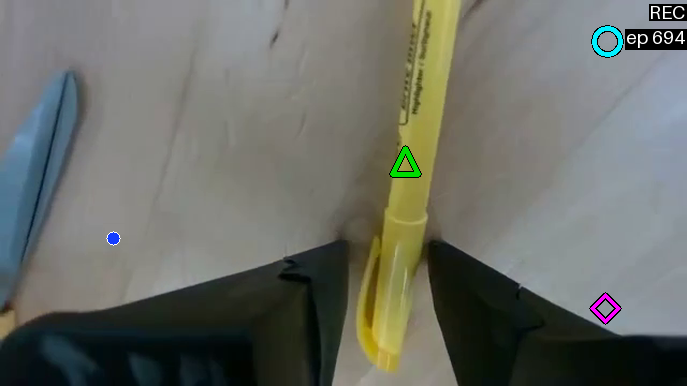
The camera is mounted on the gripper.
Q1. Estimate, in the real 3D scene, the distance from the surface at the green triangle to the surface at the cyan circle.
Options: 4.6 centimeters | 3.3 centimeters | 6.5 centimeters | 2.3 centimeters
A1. 4.6 centimeters

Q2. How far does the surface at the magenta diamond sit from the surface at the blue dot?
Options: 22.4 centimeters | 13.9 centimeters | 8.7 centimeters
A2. 13.9 centimeters

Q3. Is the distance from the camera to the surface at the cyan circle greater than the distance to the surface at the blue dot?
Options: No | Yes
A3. No

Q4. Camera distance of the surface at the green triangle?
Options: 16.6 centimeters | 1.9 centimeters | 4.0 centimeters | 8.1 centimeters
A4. 8.1 centimeters

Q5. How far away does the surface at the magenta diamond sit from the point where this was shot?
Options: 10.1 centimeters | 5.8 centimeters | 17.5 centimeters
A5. 10.1 centimeters

